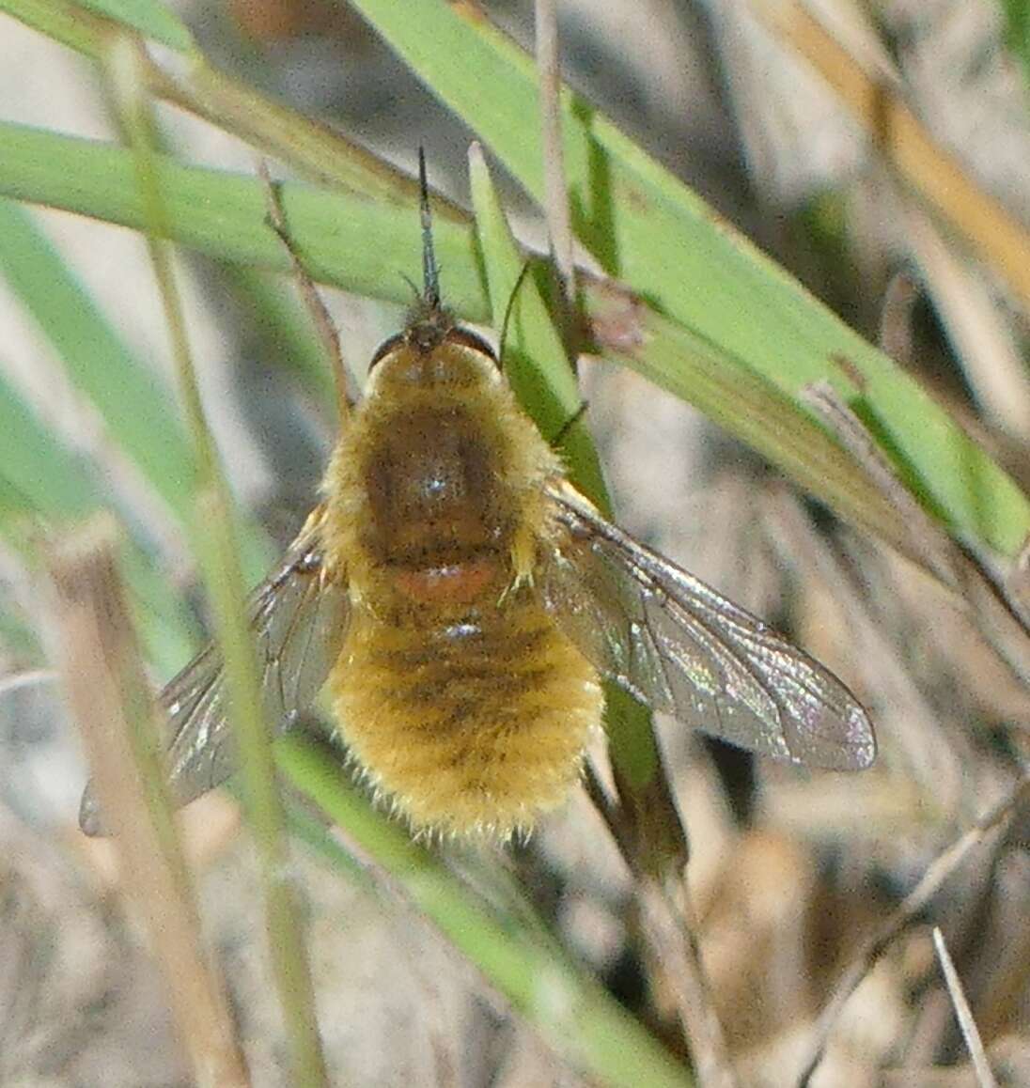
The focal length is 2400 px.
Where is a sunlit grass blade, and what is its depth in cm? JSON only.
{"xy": [231, 617], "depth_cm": 5.2}
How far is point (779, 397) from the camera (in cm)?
7.3
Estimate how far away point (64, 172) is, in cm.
6.7
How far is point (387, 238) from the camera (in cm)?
7.0
